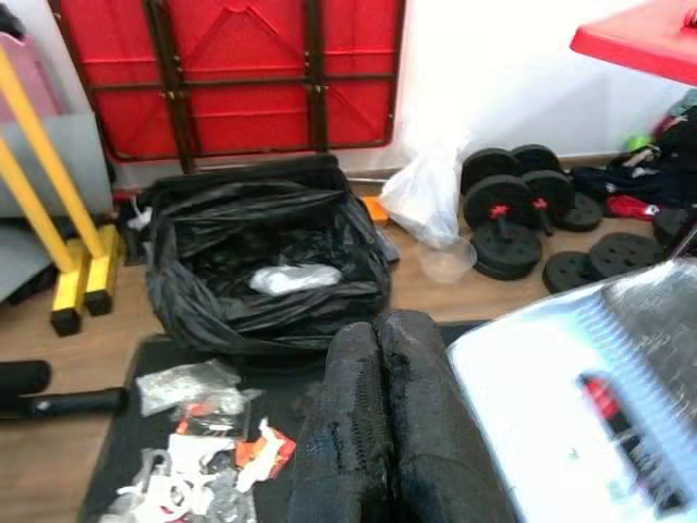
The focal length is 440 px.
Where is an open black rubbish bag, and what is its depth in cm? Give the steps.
Position in the image: (267, 274)
Edges: (147, 279), (379, 246)
Size in pixels = √((379 − 147)² + (279 − 246)²) = 234 px
True size ≈ 50.3 cm
Distance from the camera = focal length × true size / size in pixels = 440 × 50.3 / 234 = 94.6 cm
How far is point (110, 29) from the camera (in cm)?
109.8
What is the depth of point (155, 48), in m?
1.08
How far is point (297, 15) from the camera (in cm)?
113.9
